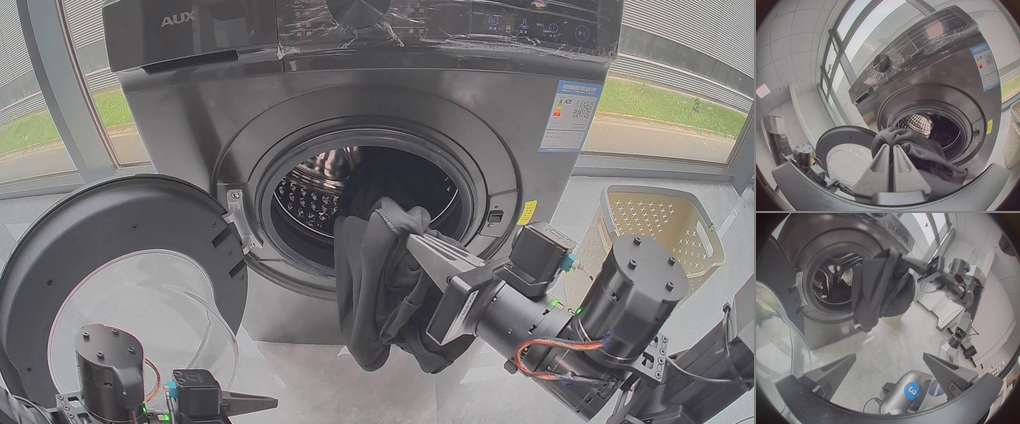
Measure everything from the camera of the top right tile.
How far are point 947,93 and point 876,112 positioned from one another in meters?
0.28

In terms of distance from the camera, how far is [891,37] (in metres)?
0.71

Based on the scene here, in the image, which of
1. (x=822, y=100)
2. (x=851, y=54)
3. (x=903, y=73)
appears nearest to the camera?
(x=903, y=73)

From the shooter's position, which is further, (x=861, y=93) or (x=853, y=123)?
(x=853, y=123)

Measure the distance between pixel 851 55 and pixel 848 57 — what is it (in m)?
0.14

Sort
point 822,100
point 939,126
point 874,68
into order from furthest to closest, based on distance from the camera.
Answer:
point 822,100 > point 939,126 > point 874,68

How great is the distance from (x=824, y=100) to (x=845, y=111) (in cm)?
172.7

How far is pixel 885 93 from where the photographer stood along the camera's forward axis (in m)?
0.26

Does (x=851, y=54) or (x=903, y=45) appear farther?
(x=851, y=54)

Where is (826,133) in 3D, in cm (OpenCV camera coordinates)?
(-30.3, 14.0, 28.9)

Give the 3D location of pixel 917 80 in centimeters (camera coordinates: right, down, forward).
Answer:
(7.9, -6.7, 19.0)

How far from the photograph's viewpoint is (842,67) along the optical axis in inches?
47.26

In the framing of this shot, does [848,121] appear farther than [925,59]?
Yes

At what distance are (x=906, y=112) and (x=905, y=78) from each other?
0.11m

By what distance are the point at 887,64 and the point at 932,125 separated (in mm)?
519

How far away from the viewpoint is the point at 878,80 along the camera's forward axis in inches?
9.69

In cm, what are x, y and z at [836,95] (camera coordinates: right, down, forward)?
(-177.6, -32.6, 224.7)

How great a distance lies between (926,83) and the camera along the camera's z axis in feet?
0.59

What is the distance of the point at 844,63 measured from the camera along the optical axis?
1.22 m

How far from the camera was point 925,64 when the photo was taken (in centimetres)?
15.7

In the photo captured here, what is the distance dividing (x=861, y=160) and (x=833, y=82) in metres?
2.58

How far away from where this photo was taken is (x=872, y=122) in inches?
15.31

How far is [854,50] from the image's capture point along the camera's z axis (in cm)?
110.0
